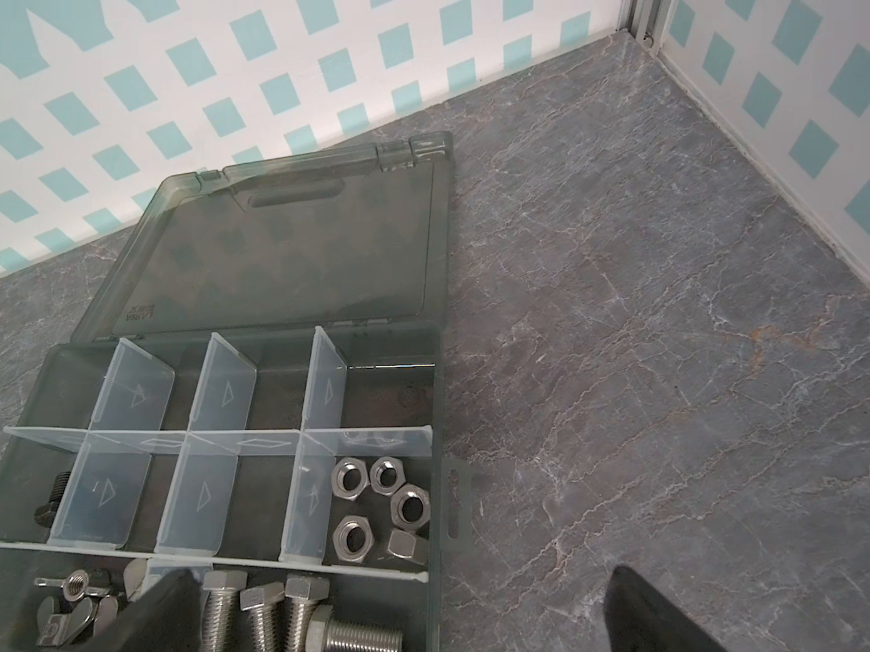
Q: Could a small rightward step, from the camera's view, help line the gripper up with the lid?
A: no
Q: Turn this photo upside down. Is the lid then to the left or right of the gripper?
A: right
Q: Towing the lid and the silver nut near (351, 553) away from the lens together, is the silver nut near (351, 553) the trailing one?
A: yes
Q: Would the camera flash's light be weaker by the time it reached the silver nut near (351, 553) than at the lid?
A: no
